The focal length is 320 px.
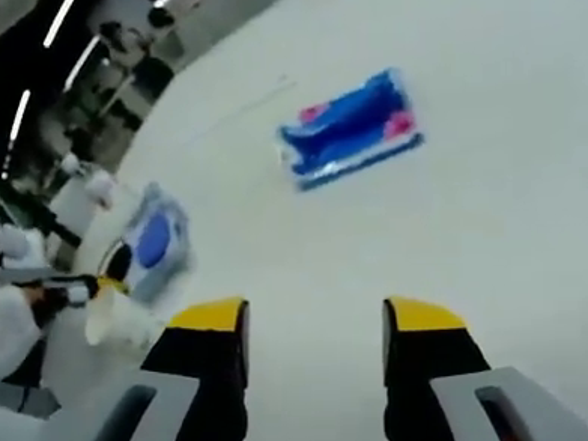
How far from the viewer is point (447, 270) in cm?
18.4

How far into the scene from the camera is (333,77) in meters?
0.382

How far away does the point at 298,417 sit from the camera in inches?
7.57

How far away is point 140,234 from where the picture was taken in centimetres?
48.2

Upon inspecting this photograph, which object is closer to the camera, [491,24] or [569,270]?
[569,270]

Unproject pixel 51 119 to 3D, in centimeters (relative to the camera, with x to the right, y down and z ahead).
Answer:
(-394.3, -137.5, 386.6)

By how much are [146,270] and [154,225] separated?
0.077 metres

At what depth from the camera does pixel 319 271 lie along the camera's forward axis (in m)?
0.248

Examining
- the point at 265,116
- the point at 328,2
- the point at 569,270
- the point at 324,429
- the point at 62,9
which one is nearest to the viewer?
the point at 569,270

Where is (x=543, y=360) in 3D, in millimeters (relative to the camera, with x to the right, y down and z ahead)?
(128, 84, 119)

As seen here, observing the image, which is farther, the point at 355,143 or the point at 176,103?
the point at 176,103

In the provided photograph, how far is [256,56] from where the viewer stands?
0.627 metres

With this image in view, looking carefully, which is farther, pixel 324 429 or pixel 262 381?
pixel 262 381

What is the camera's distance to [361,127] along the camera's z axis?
0.284 m

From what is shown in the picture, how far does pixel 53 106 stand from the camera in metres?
3.821

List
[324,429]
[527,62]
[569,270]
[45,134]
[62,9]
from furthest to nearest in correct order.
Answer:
[45,134]
[62,9]
[527,62]
[324,429]
[569,270]

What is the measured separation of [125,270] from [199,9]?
1.042 metres

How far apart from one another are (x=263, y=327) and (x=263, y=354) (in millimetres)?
24

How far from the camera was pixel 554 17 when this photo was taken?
191mm

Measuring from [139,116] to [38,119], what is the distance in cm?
196.4

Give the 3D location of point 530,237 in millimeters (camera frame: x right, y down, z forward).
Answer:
(141, 17, 156)

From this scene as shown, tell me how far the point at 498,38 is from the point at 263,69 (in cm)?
42.5

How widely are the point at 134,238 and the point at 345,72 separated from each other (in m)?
0.426
